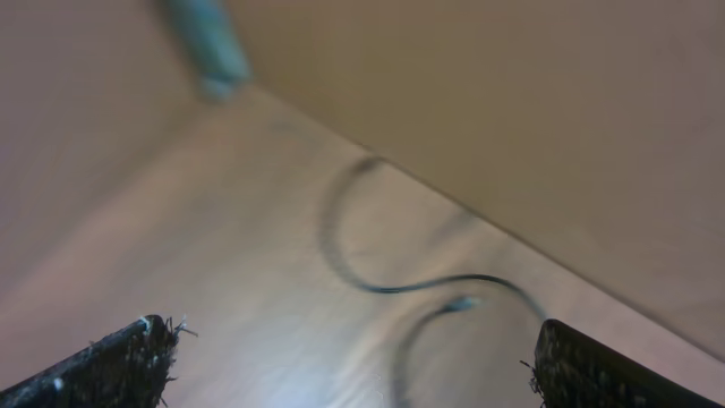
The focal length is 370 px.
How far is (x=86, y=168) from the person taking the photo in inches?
17.51

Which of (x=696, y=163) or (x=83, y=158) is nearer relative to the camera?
(x=696, y=163)

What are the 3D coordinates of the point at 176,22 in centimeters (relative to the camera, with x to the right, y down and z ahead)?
(-22.3, -21.9, 44.4)

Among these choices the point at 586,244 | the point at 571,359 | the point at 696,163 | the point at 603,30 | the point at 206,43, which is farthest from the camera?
the point at 206,43

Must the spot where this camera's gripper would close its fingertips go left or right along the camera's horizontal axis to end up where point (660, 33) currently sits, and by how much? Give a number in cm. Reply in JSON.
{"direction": "right", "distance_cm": 15.9}

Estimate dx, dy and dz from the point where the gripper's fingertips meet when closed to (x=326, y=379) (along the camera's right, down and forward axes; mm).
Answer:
(-32, 142, 272)

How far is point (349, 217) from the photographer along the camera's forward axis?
442 mm

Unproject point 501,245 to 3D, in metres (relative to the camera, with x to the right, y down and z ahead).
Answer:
(0.162, 0.049, 0.419)

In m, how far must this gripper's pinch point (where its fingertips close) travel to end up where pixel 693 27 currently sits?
0.225

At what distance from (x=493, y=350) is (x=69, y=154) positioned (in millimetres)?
515

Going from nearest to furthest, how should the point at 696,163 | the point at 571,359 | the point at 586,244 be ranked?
the point at 571,359 → the point at 696,163 → the point at 586,244

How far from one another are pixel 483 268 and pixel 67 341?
1.525ft

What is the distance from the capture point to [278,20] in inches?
15.47

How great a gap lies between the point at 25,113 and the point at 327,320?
37.0cm

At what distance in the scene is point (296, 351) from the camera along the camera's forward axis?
0.379 metres

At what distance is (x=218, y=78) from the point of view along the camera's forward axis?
539mm

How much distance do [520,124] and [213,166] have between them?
0.377 metres

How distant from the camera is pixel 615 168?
27.8cm

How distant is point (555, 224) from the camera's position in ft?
1.233

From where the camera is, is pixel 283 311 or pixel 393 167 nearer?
pixel 283 311

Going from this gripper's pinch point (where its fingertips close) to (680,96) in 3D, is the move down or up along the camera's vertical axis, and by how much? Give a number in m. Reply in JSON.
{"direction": "up", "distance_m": 0.096}

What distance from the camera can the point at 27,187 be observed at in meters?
0.401

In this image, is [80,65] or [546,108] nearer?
[546,108]

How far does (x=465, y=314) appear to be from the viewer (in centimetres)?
38.8

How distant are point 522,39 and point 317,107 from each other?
0.949ft

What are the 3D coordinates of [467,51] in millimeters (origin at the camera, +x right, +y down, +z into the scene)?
(81, -113, 275)

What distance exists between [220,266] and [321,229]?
4.88 inches
